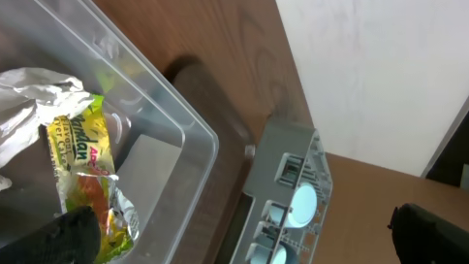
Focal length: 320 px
end effector to the wrapper at (78, 138) axial: 13.4 centimeters
lateral correction for the wrapper at (78, 138): left
